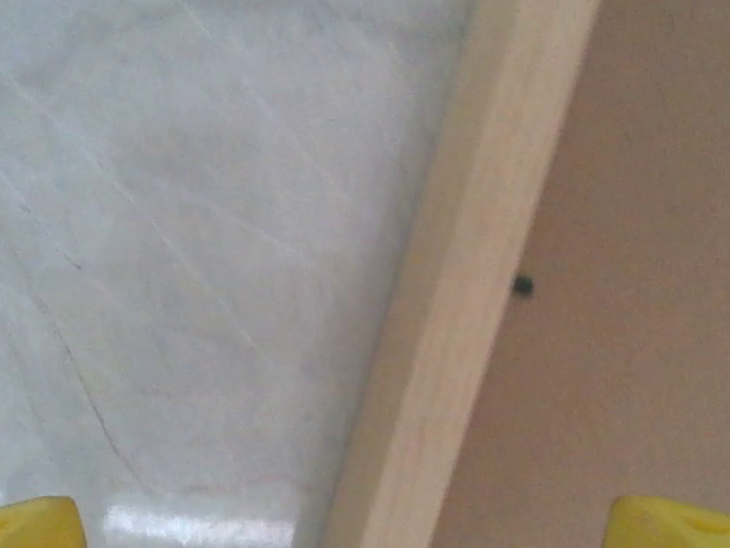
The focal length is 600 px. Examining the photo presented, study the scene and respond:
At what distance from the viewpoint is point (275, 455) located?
0.511 feet

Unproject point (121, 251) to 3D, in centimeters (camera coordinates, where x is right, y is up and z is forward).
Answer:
(-5.7, 0.5, 13.8)

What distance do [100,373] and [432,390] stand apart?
0.080 m

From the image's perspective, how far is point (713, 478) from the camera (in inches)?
7.79

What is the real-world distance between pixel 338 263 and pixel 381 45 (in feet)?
0.177

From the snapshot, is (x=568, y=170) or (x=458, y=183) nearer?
(x=458, y=183)

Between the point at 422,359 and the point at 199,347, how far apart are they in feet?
0.179

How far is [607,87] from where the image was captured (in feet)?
0.543

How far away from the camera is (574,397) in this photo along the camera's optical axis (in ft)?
0.586

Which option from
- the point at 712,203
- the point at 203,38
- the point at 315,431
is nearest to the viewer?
the point at 203,38

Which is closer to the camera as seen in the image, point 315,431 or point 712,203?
point 315,431

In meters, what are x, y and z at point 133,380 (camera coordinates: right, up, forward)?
(-0.057, -0.026, 0.143)

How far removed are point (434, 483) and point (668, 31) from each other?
0.445 feet

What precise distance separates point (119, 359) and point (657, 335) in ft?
0.503

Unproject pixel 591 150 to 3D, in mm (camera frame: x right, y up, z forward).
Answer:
(62, 34, 167)

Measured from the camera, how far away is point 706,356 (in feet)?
0.622

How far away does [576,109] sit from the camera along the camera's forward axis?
16.4 cm

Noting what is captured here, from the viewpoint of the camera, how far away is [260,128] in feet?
0.467

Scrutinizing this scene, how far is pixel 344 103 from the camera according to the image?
147mm

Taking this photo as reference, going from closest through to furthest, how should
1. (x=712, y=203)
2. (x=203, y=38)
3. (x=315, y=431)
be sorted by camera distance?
(x=203, y=38) < (x=315, y=431) < (x=712, y=203)

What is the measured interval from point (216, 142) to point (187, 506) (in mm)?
92

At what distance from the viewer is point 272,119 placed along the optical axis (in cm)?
14.3

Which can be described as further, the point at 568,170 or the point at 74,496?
the point at 568,170
